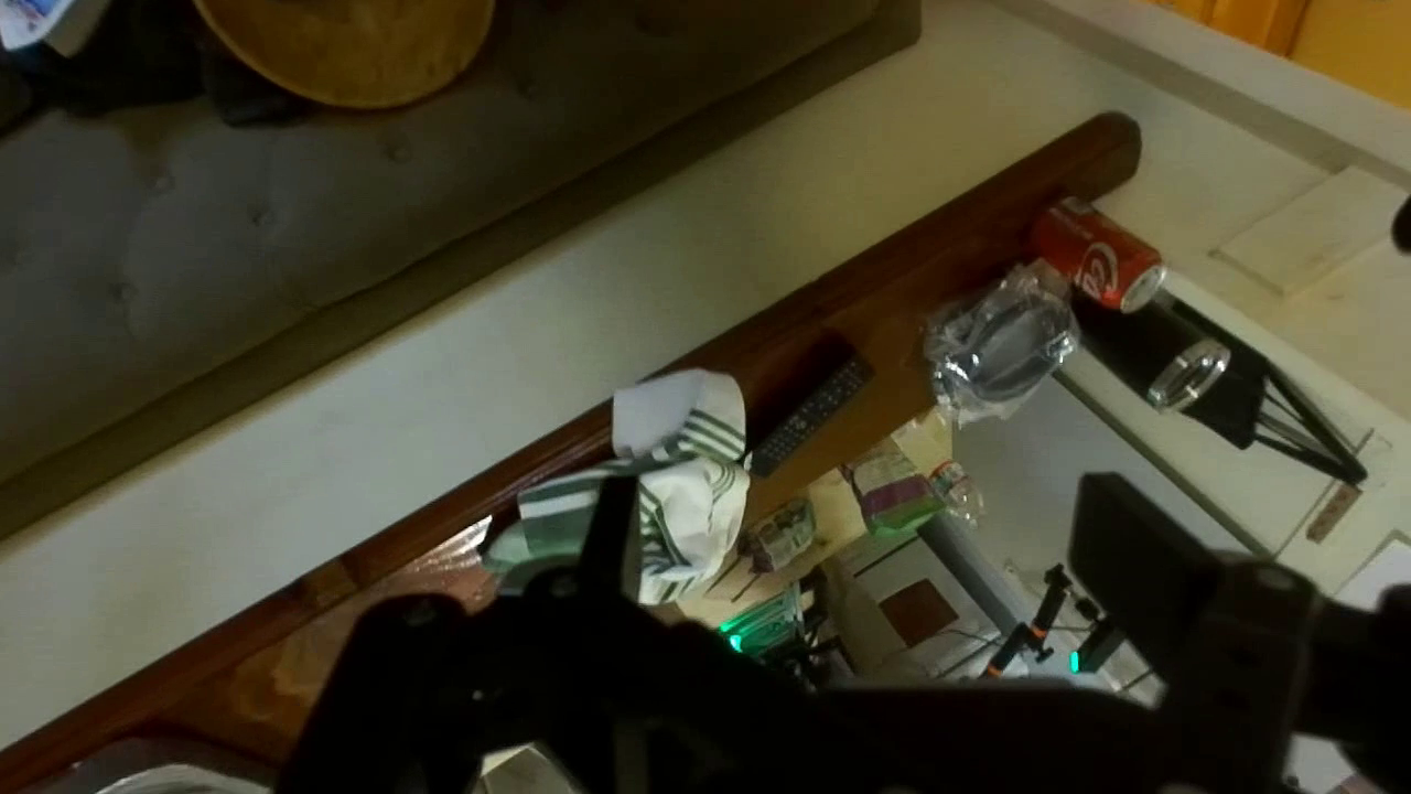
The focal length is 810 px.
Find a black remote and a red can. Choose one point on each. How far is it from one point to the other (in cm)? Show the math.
Black remote: at (816, 417), depth ~ 80.5 cm
Red can: at (1098, 256), depth ~ 75.6 cm
Offset in the image plane ~ 29.9 cm
Depth offset = 80.5 - 75.6 = 4.9 cm
Distance = sqrt(offset in the image plane**2 + depth offset**2) = sqrt(29.9**2 + 4.9**2) = 30.3 cm
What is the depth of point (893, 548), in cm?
319.2
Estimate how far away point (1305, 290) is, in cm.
72.1
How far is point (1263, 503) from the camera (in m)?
2.522
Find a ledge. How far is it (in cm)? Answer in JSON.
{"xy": [882, 269], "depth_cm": 76.5}
